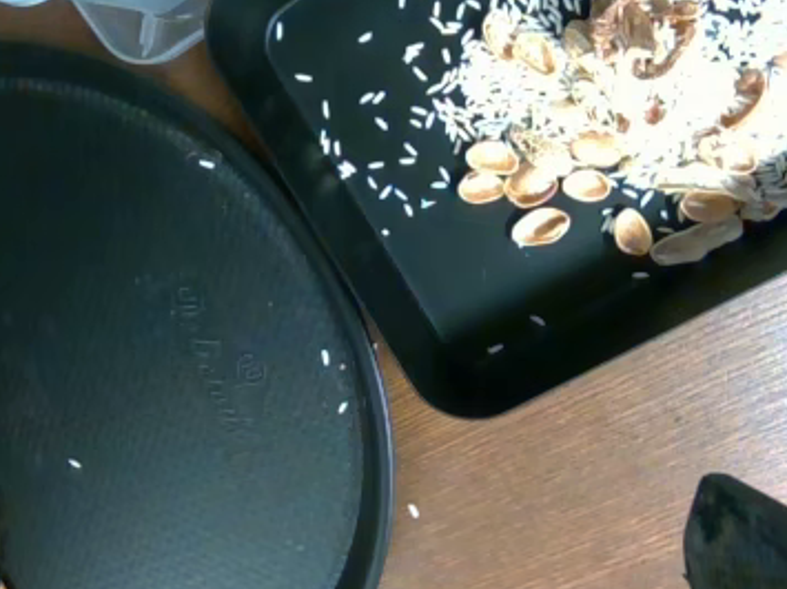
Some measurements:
Which is in closer range of the fingertips, the black rectangular tray at pixel <497, 315> or the round tray at pixel <65, 249>?
[A] the round tray
[B] the black rectangular tray
Answer: [B] the black rectangular tray
